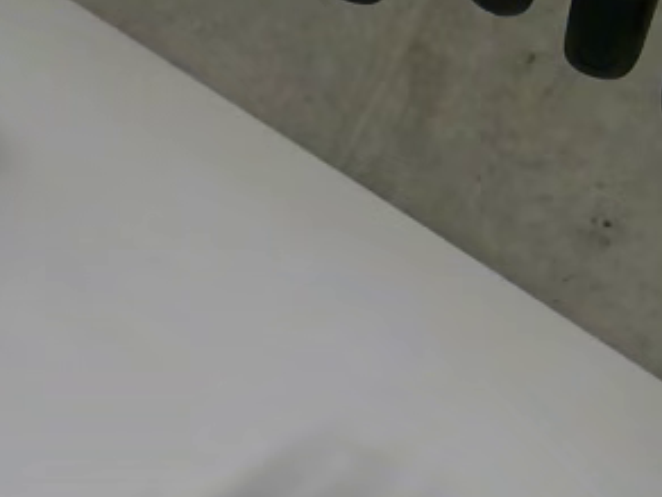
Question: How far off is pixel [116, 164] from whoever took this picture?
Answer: 62.4 centimeters.

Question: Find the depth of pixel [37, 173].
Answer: 57.9 centimeters.

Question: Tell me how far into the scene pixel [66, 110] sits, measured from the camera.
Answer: 65.4 centimeters.

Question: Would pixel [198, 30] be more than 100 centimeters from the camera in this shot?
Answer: No.

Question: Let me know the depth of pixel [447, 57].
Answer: 70.5 centimeters.

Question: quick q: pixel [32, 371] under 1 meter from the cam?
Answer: Yes.

